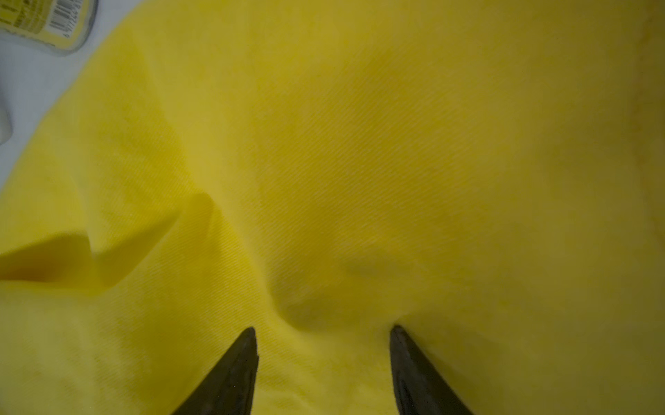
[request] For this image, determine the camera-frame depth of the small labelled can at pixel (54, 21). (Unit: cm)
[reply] 11.6 cm
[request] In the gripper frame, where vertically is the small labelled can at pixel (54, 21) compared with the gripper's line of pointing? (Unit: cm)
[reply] 11.3 cm up
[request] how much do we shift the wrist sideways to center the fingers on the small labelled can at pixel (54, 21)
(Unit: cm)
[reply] 13.3 cm to the left
